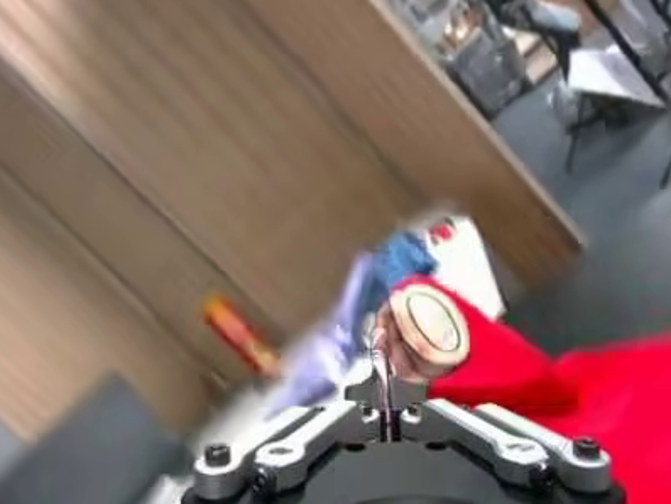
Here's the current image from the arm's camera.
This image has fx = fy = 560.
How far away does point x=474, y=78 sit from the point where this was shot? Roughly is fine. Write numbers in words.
Six hundred seven centimetres.
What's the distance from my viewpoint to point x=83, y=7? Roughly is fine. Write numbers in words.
One hundred twenty-nine centimetres.
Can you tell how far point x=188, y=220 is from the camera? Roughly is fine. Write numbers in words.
One hundred forty-two centimetres.
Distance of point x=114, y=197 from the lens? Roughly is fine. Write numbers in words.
One hundred forty-eight centimetres.
